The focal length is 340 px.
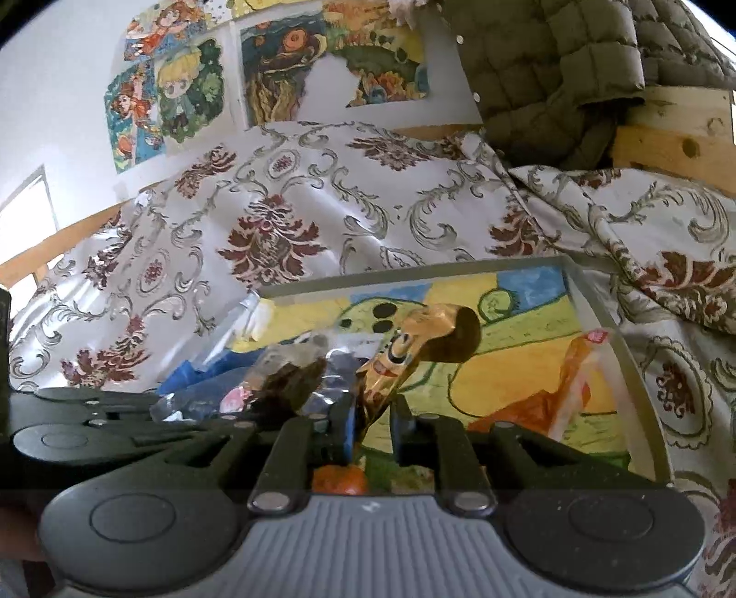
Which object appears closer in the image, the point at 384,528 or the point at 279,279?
the point at 384,528

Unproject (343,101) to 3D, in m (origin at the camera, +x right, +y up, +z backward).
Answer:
(-0.080, 0.620, -0.826)

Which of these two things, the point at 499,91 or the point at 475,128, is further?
the point at 475,128

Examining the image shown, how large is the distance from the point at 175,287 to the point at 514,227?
0.47m

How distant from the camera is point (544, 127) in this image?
1.531ft

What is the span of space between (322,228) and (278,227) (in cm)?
6.7

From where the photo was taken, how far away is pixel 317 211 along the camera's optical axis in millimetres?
466

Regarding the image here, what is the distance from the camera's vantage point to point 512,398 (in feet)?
0.71

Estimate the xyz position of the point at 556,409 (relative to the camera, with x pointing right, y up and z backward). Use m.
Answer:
(0.088, -0.043, -0.142)

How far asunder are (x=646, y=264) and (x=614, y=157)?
11.51 inches

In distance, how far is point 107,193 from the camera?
0.93 meters

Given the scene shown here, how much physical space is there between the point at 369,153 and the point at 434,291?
312 millimetres

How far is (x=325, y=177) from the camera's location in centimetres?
50.7

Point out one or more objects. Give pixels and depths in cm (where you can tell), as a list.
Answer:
- gold snack bag [414, 341]: 13.3 cm
- crumpled clear wrapper [285, 368]
- orange packet [571, 391]: 14.2 cm

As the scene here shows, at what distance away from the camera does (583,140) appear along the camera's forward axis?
1.381 feet

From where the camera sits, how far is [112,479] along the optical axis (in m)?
0.05

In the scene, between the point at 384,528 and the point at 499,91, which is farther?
the point at 499,91

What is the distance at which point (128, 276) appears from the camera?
0.46 meters
